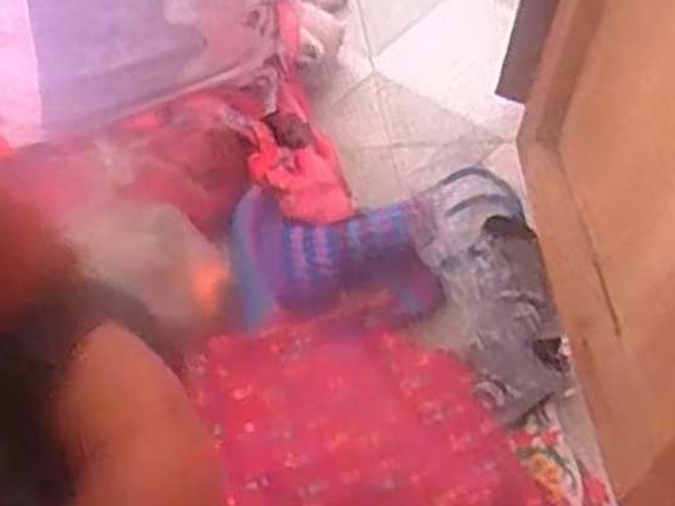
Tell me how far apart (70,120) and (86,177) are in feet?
0.21

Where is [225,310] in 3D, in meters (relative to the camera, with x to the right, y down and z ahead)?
(-0.113, 0.056, 0.914)

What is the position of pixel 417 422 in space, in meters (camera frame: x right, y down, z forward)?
(0.067, 0.150, 0.857)

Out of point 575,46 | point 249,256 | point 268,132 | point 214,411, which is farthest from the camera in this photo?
point 268,132

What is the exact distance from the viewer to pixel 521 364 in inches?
37.06

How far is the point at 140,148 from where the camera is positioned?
1.00 metres

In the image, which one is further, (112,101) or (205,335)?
(112,101)

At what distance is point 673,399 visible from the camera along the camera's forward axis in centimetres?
61.7

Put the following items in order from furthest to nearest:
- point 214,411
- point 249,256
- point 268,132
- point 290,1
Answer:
point 290,1 → point 268,132 → point 249,256 → point 214,411

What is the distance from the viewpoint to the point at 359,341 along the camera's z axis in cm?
91.7

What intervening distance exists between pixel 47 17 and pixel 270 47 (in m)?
0.26

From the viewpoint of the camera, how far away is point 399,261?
0.98 meters

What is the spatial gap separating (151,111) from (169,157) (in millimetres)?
55

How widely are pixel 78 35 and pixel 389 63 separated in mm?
457

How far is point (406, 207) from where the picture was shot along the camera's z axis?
101.4 centimetres

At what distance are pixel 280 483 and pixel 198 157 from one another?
14.84 inches

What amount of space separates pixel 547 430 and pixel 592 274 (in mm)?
211

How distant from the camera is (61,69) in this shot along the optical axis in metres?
0.97

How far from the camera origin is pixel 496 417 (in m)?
0.92

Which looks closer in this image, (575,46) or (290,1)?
(575,46)

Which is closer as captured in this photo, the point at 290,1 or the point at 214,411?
the point at 214,411

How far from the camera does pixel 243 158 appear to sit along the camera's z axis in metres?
1.04

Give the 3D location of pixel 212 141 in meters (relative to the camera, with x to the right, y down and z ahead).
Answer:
(-0.142, -0.126, 1.028)
